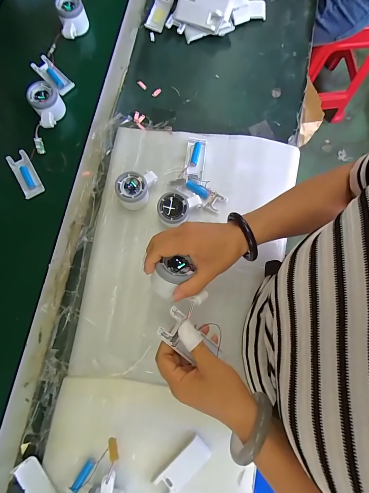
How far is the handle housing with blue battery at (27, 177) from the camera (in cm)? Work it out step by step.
Edge pixels: (18, 150), (41, 194)
Real size ≈ 10.1 cm
Apparent size = √((41 - 18)² + (194 - 150)²) = 50 px
Focal length ≈ 260 px
Depth = focal length × real size / apparent size = 260 × 10.1 / 50 = 52.5 cm
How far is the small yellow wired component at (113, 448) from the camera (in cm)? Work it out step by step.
Edge pixels: (111, 437), (114, 461)
Real size ≈ 3.9 cm
Apparent size = √((114 - 111)² + (461 - 437)²) = 24 px
Depth = focal length × real size / apparent size = 260 × 3.9 / 24 = 42.2 cm
